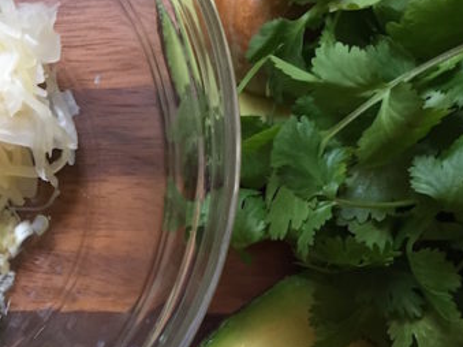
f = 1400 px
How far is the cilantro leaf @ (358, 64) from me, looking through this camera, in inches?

13.5

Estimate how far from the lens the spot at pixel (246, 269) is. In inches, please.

15.6

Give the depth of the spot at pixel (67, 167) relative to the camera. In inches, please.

15.4

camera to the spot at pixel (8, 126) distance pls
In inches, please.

14.6

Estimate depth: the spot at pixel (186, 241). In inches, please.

14.7

